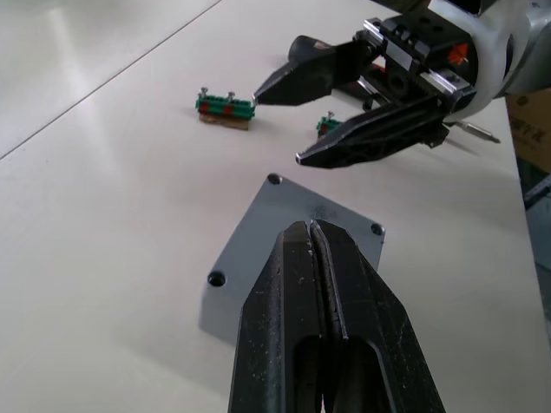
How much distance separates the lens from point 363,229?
18.1 cm

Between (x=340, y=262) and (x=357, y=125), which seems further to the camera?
(x=357, y=125)

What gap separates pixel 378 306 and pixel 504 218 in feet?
0.999

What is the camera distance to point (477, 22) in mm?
180

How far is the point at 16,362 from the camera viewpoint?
0.155 meters

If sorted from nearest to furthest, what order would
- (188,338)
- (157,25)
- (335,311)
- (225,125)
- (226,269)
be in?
(335,311) → (226,269) → (188,338) → (225,125) → (157,25)

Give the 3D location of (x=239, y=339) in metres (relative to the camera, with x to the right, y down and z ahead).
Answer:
(-0.006, 0.023, 0.060)

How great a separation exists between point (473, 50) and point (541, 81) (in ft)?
0.185

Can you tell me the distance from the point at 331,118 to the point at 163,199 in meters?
0.182

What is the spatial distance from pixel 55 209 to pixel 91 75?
13.9cm

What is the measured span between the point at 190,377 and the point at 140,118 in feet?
0.642

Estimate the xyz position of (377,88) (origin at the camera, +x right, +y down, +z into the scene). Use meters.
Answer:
(0.060, -0.069, 0.201)

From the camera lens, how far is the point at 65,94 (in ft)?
0.871

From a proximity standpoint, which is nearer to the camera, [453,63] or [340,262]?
[340,262]

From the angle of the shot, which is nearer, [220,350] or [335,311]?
[335,311]

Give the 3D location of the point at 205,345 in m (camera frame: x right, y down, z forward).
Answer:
(-0.037, 0.074, 0.180)

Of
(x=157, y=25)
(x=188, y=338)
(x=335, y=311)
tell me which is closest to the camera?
(x=335, y=311)

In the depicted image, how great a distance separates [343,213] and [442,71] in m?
0.086

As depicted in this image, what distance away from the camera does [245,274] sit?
0.501 feet

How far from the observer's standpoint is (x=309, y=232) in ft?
0.296

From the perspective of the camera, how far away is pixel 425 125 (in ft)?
0.552

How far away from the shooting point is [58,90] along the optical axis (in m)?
0.266

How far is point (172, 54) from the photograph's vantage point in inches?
13.01
